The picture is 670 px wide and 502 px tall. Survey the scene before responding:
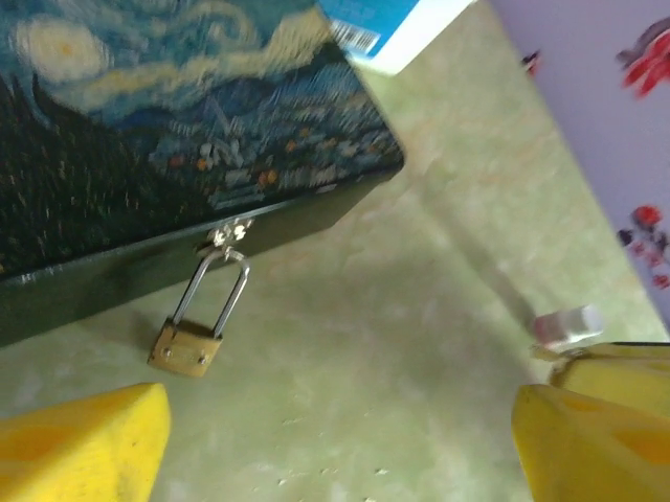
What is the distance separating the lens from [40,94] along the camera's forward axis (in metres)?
0.154

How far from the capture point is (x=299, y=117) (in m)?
0.216

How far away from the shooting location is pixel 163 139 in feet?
0.566

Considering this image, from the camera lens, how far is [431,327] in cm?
32.0

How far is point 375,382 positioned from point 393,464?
0.051 metres

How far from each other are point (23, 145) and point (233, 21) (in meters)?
0.127

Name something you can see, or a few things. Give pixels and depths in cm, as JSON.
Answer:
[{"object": "small brass padlock", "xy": [190, 348], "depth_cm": 20.7}, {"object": "dark painted tin", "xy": [158, 126], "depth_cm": 17.4}]

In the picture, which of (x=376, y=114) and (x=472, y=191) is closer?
(x=376, y=114)

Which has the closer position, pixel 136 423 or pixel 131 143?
pixel 136 423

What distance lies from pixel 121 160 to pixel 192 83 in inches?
2.16

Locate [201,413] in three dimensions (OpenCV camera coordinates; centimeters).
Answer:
(-7.1, 8.7, 21.7)

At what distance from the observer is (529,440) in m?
0.082

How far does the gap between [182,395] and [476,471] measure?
210 millimetres

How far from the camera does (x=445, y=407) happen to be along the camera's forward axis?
296 mm

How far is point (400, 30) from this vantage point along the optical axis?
358 millimetres

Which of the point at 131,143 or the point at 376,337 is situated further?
the point at 376,337

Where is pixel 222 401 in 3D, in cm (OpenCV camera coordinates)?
(-6.2, 8.2, 22.5)

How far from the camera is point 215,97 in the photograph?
0.636 feet
